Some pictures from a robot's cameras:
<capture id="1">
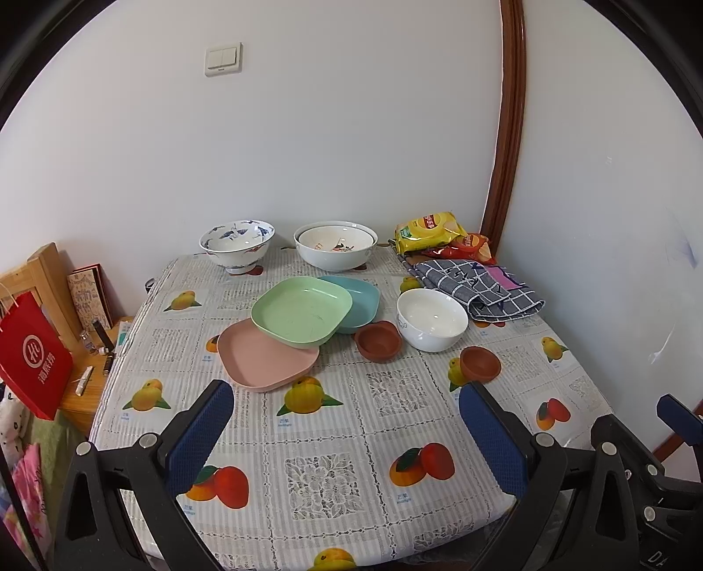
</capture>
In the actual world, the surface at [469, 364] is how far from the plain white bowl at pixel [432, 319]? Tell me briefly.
Somewhere around 10.8 cm.
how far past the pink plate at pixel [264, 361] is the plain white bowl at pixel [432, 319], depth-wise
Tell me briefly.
By about 7.4 cm.
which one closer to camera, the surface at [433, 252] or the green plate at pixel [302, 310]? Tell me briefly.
The green plate at pixel [302, 310] is nearer.
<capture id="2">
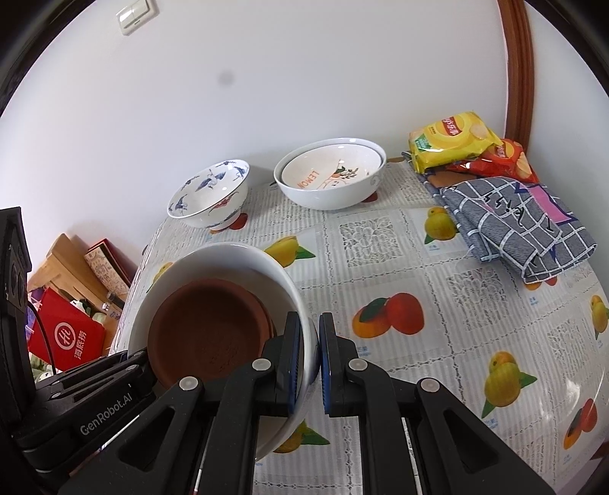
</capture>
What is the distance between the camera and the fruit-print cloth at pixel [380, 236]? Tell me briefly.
About 32.7 cm.
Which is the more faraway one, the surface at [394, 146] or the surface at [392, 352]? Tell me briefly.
The surface at [394, 146] is the farther one.
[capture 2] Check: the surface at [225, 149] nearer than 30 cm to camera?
nope
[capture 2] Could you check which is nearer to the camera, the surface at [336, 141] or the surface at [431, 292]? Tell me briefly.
The surface at [431, 292] is closer.
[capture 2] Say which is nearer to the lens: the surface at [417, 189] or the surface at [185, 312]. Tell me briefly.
The nearer one is the surface at [185, 312].
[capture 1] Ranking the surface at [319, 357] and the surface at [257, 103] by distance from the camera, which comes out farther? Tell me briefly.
Looks like the surface at [257, 103].
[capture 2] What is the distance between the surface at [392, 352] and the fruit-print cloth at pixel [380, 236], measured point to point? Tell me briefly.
Around 16.8 cm.
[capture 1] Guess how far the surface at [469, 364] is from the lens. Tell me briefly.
Maybe 38.8 cm.
